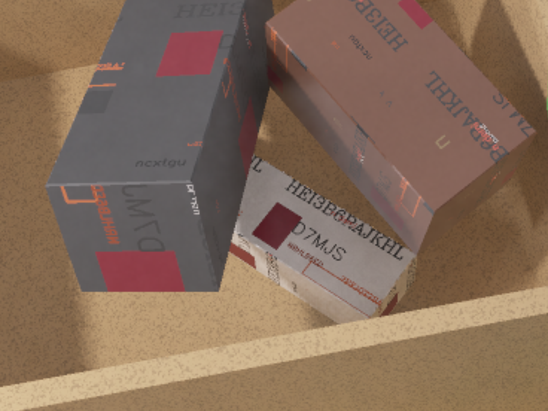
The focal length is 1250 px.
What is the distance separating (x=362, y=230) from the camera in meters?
0.711

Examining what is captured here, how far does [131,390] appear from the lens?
0.539 meters

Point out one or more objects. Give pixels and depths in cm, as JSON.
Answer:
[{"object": "box", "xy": [393, 100], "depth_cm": 60.5}]

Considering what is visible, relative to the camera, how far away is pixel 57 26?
77.5 centimetres

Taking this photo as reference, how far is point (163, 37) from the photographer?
0.632 meters

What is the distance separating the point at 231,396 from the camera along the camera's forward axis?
0.569 m

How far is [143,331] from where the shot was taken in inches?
28.75

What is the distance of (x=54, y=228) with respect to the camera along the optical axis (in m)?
0.764
